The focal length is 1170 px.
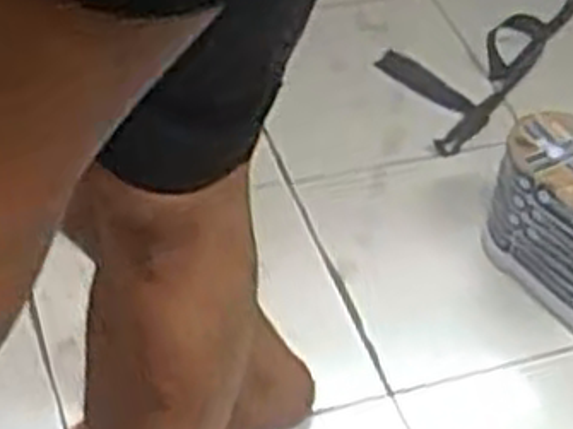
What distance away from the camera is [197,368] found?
2.344 ft

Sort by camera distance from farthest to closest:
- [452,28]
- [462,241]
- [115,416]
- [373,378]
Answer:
1. [452,28]
2. [462,241]
3. [373,378]
4. [115,416]

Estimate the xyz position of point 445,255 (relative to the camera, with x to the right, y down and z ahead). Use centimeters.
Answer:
(17.6, 4.5, 128.8)

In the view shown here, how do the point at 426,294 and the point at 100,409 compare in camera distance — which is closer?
the point at 100,409

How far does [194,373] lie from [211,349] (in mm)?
18

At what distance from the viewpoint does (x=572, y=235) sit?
110.4 centimetres

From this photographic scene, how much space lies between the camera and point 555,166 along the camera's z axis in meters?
1.123

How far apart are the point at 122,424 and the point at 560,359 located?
61.7 centimetres

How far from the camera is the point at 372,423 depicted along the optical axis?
1079 mm

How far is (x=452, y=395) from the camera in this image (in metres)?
1.267

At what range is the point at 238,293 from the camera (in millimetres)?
732

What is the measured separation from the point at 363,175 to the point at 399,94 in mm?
177

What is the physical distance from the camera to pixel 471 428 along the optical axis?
1249 millimetres

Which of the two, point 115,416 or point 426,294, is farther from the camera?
point 426,294

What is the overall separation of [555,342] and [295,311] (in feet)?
0.902

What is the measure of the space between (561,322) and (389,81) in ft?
1.325

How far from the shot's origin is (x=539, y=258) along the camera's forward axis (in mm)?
1154

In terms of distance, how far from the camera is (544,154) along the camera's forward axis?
113.1cm

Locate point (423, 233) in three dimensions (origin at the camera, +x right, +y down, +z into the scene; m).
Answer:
(0.153, 0.021, 1.307)

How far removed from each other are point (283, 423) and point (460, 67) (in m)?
0.594

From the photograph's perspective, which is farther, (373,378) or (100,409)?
(373,378)

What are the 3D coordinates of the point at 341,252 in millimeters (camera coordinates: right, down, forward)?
(56, 39, 1207)

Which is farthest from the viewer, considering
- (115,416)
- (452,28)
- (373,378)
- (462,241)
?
(452,28)
